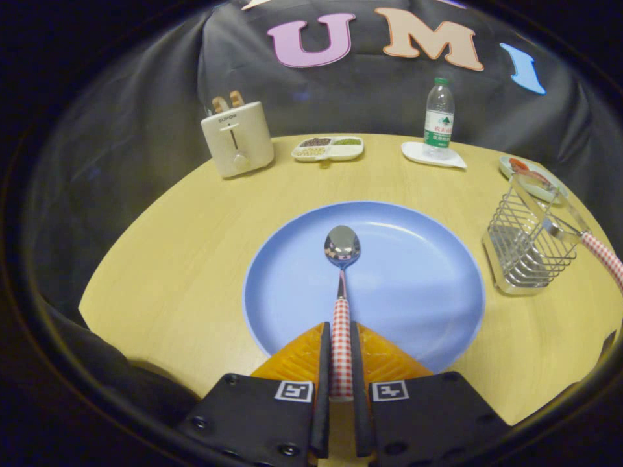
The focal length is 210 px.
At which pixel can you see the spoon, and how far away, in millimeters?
[342, 259], 203 millimeters

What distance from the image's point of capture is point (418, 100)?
48.9 cm

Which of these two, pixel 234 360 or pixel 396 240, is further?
pixel 396 240

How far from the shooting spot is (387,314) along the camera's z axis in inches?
6.18

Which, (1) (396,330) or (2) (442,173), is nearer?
(1) (396,330)

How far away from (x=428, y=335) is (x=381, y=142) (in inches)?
21.45

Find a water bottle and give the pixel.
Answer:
(439, 120)

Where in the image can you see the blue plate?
[417, 285]

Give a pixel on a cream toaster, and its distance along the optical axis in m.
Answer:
[237, 137], 0.367 m

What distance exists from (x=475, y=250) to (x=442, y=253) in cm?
5.8

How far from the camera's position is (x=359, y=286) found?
185 millimetres

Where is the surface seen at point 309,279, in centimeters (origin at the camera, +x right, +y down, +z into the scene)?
(-0.2, 5.0, 19.8)

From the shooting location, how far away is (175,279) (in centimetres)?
23.9

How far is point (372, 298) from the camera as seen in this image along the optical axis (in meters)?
0.172

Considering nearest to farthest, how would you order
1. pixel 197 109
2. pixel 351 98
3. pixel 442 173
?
pixel 442 173 → pixel 351 98 → pixel 197 109

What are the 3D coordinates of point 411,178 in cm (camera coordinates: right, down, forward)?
(17.4, -11.4, 33.5)

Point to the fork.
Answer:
(599, 256)

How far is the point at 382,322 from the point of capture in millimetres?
152

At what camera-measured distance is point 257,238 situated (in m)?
0.272

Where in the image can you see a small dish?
(535,175)

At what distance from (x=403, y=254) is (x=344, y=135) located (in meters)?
0.539

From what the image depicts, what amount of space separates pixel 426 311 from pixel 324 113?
0.731 metres

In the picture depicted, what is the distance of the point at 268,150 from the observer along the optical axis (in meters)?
0.430
